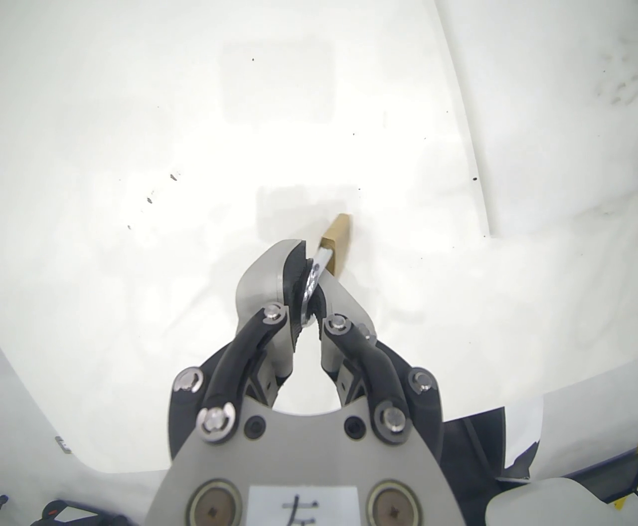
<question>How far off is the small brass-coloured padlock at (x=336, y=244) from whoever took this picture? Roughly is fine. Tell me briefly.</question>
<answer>The distance from the camera to the small brass-coloured padlock at (x=336, y=244) is 13 centimetres.</answer>
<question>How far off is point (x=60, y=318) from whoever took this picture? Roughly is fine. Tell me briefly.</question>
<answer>The distance from the camera to point (x=60, y=318) is 19 centimetres.</answer>
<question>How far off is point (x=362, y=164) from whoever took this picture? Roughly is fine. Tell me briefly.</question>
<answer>The distance from the camera to point (x=362, y=164) is 15 centimetres.</answer>
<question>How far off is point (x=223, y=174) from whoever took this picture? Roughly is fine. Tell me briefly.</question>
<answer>The distance from the camera to point (x=223, y=174) is 16 centimetres.</answer>
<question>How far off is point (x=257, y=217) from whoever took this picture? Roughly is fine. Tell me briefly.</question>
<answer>The distance from the camera to point (x=257, y=217) is 16 centimetres.</answer>
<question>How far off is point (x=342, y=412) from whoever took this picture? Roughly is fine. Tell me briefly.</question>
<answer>The distance from the camera to point (x=342, y=412) is 6 centimetres.</answer>
